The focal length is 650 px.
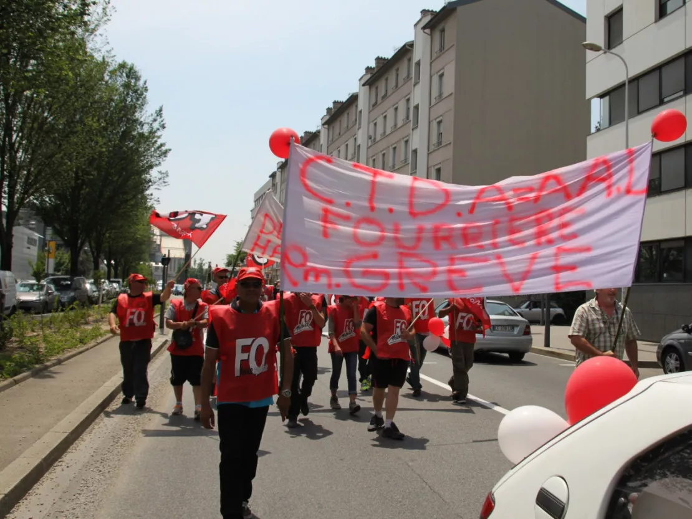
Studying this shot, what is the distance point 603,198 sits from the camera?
415 centimetres

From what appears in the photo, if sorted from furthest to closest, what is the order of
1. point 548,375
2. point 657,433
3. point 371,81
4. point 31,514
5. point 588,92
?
1. point 371,81
2. point 588,92
3. point 548,375
4. point 31,514
5. point 657,433

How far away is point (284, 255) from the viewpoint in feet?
13.2

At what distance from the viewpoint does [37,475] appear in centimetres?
557

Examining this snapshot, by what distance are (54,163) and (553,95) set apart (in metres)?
28.9

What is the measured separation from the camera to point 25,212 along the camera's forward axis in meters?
44.6

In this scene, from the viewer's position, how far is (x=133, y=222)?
44.7 metres

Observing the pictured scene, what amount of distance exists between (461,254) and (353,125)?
5573 centimetres

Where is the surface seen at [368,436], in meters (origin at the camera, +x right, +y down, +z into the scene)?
(0.26, 2.00, 7.32)

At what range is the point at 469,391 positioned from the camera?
35.1 feet

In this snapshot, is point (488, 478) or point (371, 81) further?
point (371, 81)

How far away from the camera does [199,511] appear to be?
16.0ft

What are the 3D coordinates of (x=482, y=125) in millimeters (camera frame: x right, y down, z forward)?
(7942, -7815, 37844)

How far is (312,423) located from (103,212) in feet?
108

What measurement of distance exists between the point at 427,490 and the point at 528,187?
2.62m

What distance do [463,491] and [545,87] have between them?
37.9 metres

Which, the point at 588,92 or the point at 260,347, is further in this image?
the point at 588,92

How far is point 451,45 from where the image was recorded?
38.1 m

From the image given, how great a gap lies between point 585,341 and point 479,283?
267cm

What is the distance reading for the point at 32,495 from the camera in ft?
17.3

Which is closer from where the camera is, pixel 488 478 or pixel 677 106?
pixel 488 478

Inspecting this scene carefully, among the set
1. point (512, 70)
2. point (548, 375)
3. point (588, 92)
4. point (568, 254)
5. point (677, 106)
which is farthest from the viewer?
point (512, 70)

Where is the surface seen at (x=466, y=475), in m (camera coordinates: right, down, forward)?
(1.07, 1.92, 5.75)
